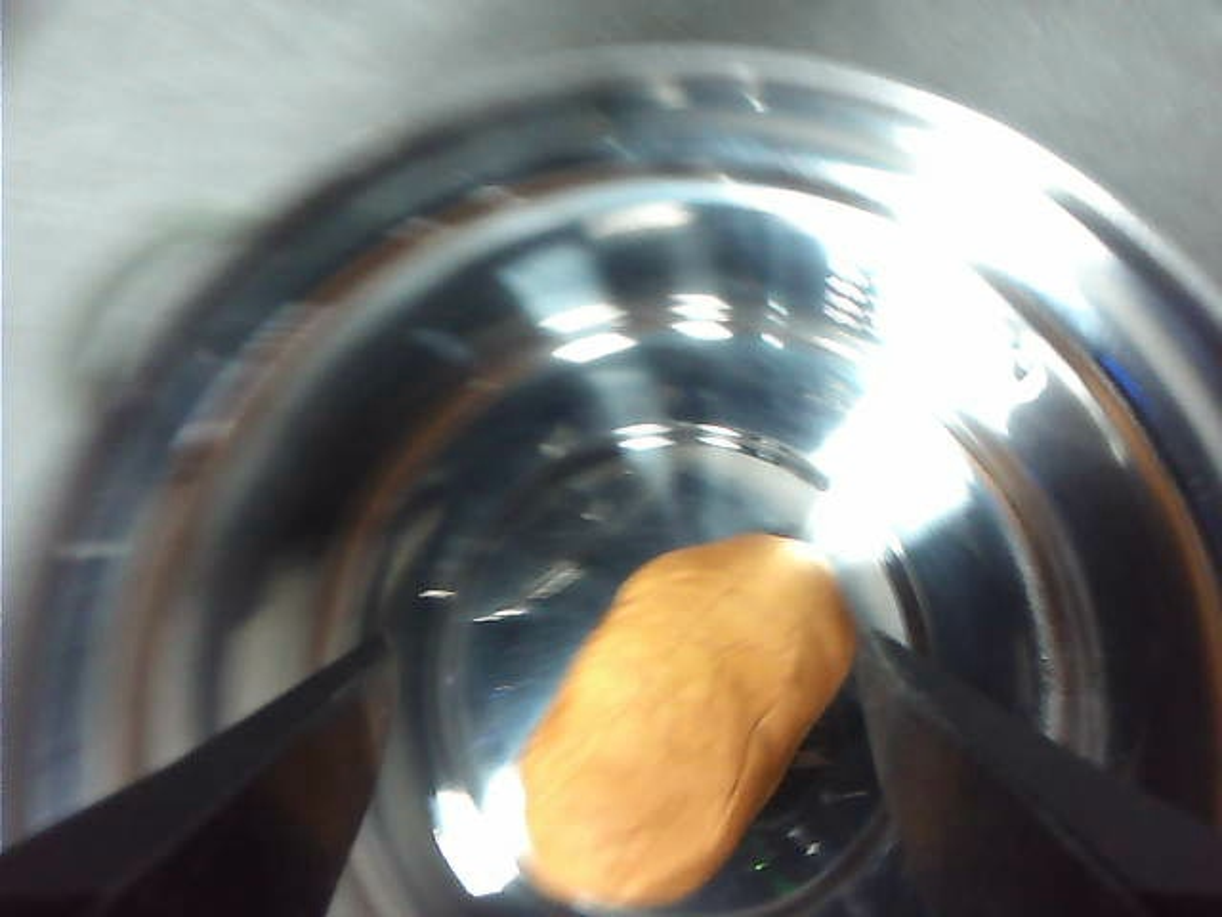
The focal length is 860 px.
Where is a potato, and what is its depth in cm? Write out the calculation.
Location: (676, 721)
Opposite edges: (575, 655), (777, 783)
Size in the image = √((777 - 575)² + (783 - 655)²) = 239 px
Actual size ≈ 4.7 cm
Distance from the camera = focal length · actual size / size in the image = 860 · 4.7 / 239 = 16.9 cm
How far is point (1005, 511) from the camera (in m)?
0.192
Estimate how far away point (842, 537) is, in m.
0.228
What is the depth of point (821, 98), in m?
0.155
